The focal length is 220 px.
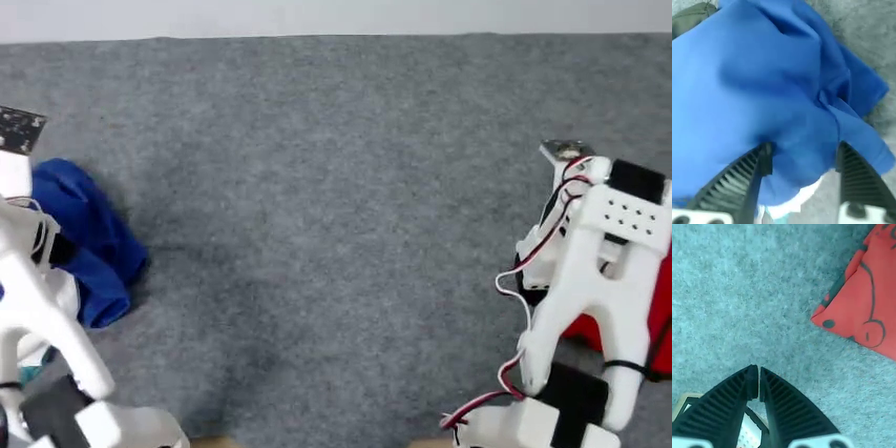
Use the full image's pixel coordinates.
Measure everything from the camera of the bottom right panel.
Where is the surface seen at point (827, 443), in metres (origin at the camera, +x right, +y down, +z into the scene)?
(0.015, 0.036, 0.075)

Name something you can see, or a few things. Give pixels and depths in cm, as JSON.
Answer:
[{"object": "red shirt", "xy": [875, 297], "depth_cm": 16.2}]

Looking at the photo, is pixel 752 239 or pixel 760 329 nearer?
pixel 752 239

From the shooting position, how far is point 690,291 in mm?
182

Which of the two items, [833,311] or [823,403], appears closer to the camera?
[833,311]

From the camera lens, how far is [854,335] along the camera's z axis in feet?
0.59

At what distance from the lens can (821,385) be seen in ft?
0.76

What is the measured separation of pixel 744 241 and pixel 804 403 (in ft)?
0.40

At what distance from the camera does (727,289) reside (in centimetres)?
18.0

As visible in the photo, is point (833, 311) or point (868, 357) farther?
point (868, 357)

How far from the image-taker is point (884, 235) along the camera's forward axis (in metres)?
0.14

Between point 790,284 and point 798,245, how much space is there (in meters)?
0.03

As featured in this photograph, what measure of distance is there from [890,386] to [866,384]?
0.02 meters

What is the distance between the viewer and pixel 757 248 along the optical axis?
0.532ft

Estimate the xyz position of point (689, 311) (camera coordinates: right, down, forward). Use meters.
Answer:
(-0.084, -0.021, 0.191)

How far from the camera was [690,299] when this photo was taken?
18.5 cm

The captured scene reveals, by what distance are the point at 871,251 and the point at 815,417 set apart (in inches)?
4.50

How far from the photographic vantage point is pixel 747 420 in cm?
25.2
